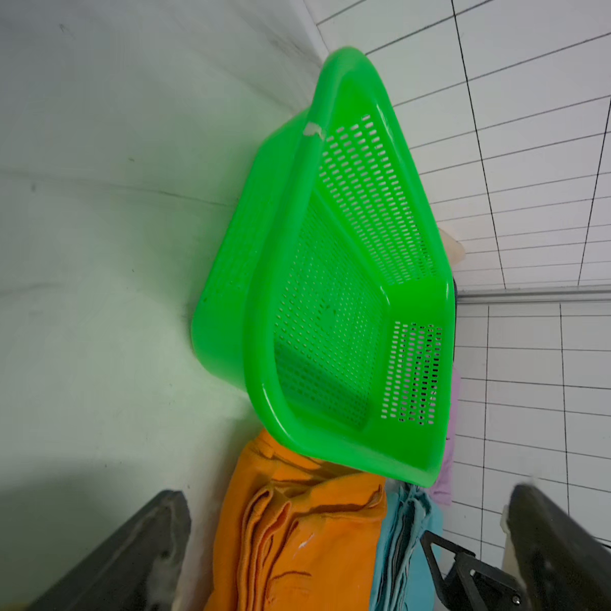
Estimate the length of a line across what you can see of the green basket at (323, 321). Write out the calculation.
Physical span ≈ 23.8 cm
Edges: (301, 452), (391, 104)
Apparent span = √((391 - 301)² + (452 - 104)²) = 359 px
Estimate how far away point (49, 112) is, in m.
0.167
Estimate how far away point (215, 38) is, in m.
0.259
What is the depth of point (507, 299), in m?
0.917
